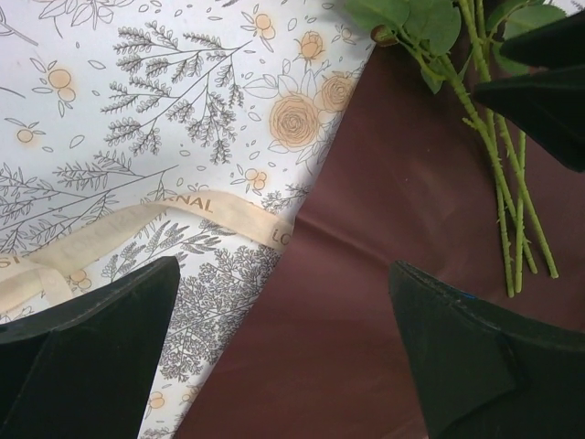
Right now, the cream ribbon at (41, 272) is 17.6 cm from the gripper tips.
